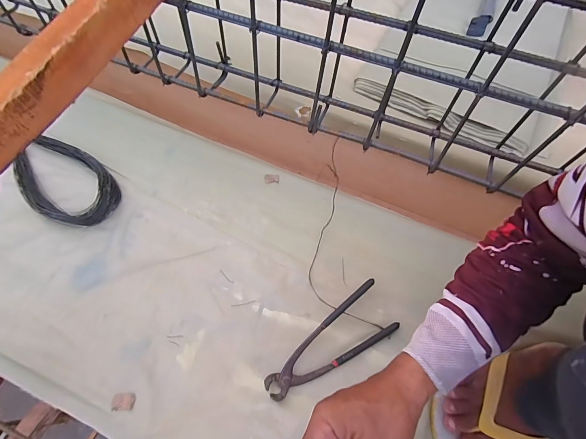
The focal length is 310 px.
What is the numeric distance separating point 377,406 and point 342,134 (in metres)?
0.434

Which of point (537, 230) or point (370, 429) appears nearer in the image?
point (370, 429)

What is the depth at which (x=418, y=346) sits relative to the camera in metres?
0.294

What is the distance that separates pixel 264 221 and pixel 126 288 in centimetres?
24.9

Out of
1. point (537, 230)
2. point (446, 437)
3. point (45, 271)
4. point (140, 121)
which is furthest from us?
point (140, 121)

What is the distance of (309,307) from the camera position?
50.2 centimetres

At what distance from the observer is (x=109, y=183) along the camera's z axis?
57.1cm

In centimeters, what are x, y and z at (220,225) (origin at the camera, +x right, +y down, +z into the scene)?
(-12.9, 1.0, 55.9)

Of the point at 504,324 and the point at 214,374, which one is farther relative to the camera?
the point at 214,374

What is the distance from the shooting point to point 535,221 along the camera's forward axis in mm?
302

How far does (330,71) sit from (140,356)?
22.60 inches

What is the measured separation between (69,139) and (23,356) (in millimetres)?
420

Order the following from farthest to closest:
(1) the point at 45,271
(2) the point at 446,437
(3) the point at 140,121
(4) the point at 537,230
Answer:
(3) the point at 140,121 → (1) the point at 45,271 → (2) the point at 446,437 → (4) the point at 537,230

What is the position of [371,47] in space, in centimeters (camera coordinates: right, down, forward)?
(18.6, -41.0, 74.7)

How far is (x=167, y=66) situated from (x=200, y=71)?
0.268ft

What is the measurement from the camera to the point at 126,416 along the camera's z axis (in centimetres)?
42.1

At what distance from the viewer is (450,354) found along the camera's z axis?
11.35 inches

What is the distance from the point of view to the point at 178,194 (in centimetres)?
58.2

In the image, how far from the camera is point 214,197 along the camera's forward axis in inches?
23.21

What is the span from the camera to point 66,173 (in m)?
0.604

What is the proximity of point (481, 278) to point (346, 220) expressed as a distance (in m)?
0.280

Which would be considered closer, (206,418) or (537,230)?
(537,230)

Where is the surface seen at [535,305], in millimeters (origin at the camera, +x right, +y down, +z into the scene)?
(234, 83, 302)
